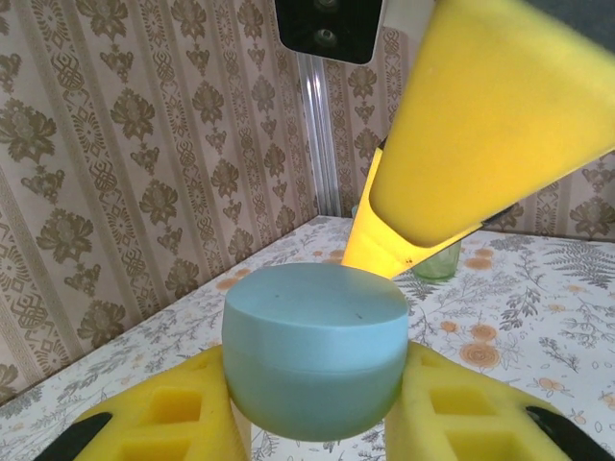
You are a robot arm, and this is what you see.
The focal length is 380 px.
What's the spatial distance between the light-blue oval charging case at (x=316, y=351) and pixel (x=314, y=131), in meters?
They're about 0.850 m apart.
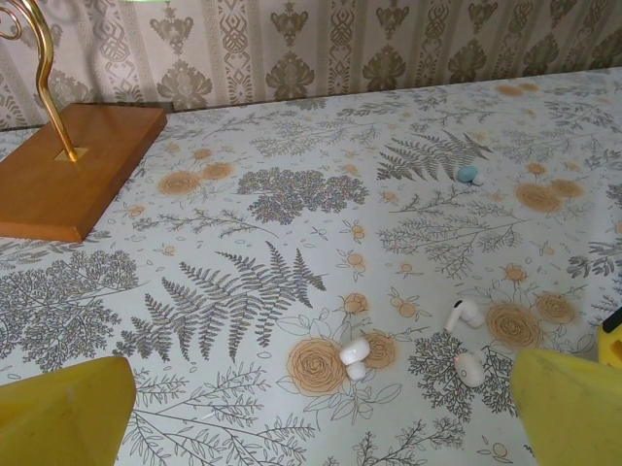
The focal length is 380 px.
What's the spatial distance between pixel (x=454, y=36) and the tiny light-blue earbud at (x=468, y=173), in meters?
They're about 0.278 m apart.
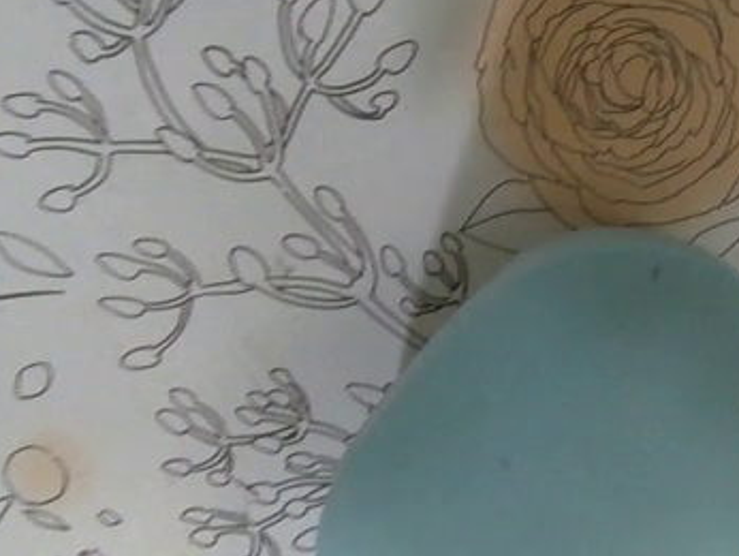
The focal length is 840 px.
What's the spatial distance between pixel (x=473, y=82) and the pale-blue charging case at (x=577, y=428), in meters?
They're about 0.048 m apart.
